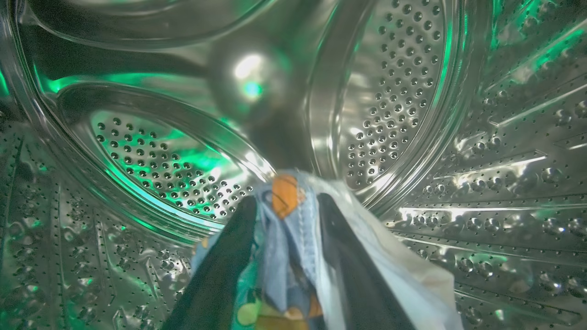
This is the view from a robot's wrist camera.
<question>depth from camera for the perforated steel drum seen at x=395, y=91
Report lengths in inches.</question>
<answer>Approximately 11.6 in.</answer>
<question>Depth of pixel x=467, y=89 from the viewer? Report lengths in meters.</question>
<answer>Approximately 0.272 m.</answer>
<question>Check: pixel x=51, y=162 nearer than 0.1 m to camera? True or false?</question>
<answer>false</answer>
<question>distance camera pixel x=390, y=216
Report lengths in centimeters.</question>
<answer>Maybe 34.7 cm.</answer>
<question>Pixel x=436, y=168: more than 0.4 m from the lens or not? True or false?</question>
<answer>false</answer>
